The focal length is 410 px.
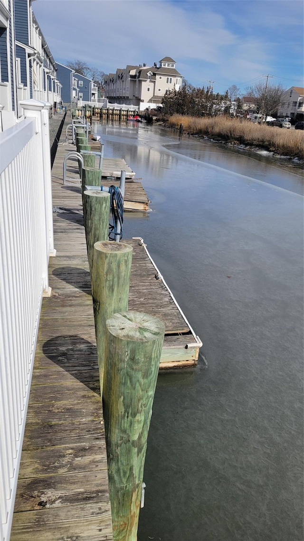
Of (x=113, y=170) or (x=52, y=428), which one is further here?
(x=113, y=170)

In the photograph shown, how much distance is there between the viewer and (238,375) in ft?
17.9

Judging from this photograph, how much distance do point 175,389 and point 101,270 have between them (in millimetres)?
2209

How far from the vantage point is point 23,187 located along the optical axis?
2.14m

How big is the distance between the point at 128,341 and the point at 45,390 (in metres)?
0.77

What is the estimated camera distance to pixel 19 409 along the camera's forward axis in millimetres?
1900

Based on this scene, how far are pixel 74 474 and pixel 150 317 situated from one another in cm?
99

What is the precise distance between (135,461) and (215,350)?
348cm

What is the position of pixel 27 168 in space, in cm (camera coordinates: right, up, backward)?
(-72, 59, -235)

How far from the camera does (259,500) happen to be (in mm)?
3791

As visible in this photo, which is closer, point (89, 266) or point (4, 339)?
point (4, 339)

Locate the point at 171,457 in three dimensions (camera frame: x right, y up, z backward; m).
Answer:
(0.20, -1.92, -4.18)

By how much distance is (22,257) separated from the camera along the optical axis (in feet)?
6.74

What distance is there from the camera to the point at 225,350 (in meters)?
5.96

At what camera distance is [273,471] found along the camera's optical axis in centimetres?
408

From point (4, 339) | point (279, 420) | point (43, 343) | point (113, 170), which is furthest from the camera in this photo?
point (113, 170)

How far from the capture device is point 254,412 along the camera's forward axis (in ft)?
15.9

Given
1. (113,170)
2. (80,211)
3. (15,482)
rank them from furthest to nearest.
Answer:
(113,170) > (80,211) > (15,482)

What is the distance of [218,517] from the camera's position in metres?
3.63

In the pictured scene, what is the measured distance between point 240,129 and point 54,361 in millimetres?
39748

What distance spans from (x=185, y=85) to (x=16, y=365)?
236 ft

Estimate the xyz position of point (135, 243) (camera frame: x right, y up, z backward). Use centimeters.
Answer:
(-34, 56, -850)

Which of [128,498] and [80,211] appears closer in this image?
[128,498]
